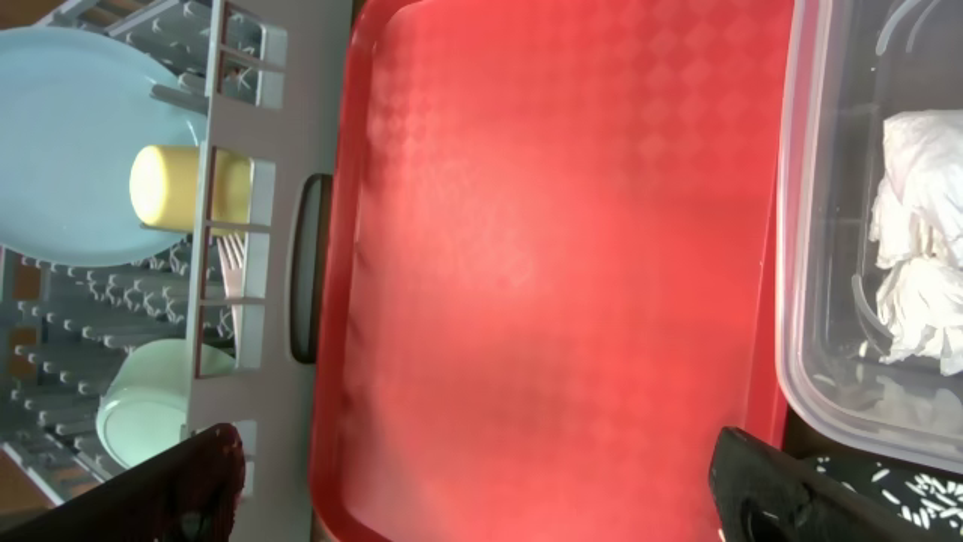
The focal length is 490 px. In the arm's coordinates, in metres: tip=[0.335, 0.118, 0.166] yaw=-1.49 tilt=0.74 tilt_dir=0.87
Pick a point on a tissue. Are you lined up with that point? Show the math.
Tissue: pixel (920, 240)
Spot straight below the gripper: (669, 359)
Gap right in the picture ≈ 0.091 m
Gap up in the picture ≈ 0.050 m
Picture right, in the arm's axes = (cos(yaw), sin(yaw)) = (cos(-1.49), sin(-1.49)) = (0.081, -0.997)
Picture up, in the arm's axes = (-sin(yaw), cos(yaw)) = (0.997, 0.081)
Move = gap right · picture right + gap up · picture up = 0.091 · (0.081, -0.997) + 0.050 · (0.997, 0.081) = (0.057, -0.087) m
New position = tip + move = (0.335, 0.118) + (0.057, -0.087) = (0.392, 0.031) m
Length of the move = √(0.057² + (-0.087)²) = 0.104 m
Lined up (within 0.02 m)? 0.104 ≥ 0.02, so no
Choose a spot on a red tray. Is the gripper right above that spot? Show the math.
Red tray: pixel (572, 226)
Spot straight below the gripper: (669, 359)
Gap right in the picture ≈ -0.049 m
Gap up in the picture ≈ 0.070 m
Picture right, in the arm's axes = (cos(yaw), sin(yaw)) = (cos(-1.49), sin(-1.49)) = (0.081, -0.997)
Picture up, in the arm's axes = (-sin(yaw), cos(yaw)) = (0.997, 0.081)
Move = gap right · picture right + gap up · picture up = -0.049 · (0.081, -0.997) + 0.070 · (0.997, 0.081) = (0.066, 0.055) m
New position = tip + move = (0.335, 0.118) + (0.066, 0.055) = (0.401, 0.173) m
Length of the move = √(0.066² + 0.055²) = 0.086 m
Lined up (within 0.02 m)? 0.086 ≥ 0.02, so no
